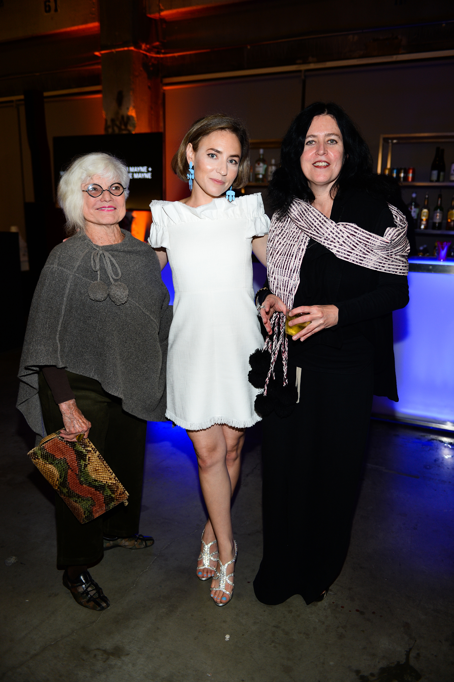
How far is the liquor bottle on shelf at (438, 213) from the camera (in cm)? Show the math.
Edges: (440, 193), (436, 229)
True size: about 39.0 cm
Apparent size = sqrt((440 - 436)^2 + (229 - 193)^2) = 36 px
Focal length: about 470 px
Depth = focal length * true size / apparent size = 470 * 39.0 / 36 = 509.2 cm
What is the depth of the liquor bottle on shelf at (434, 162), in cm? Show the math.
Edges: (436, 146), (435, 182)
True size: about 38.3 cm
Apparent size = sqrt((436 - 435)^2 + (182 - 146)^2) = 36 px
Depth = focal length * true size / apparent size = 470 * 38.3 / 36 = 500.0 cm
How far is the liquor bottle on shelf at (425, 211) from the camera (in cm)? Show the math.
Edges: (426, 192), (423, 229)
True size: about 39.5 cm
Apparent size = sqrt((426 - 423)^2 + (229 - 192)^2) = 37 px
Depth = focal length * true size / apparent size = 470 * 39.5 / 37 = 501.8 cm
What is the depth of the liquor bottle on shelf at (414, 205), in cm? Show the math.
Edges: (415, 192), (415, 223)
True size: about 34.0 cm
Apparent size = 223 - 192 = 31 px
Depth = focal length * true size / apparent size = 470 * 34.0 / 31 = 515.5 cm
